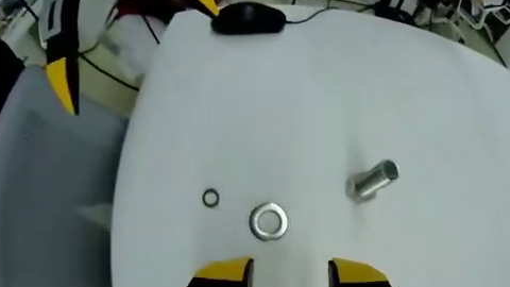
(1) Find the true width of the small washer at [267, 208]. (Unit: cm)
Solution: 3.5
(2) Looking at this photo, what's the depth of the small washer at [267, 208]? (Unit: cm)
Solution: 20.7
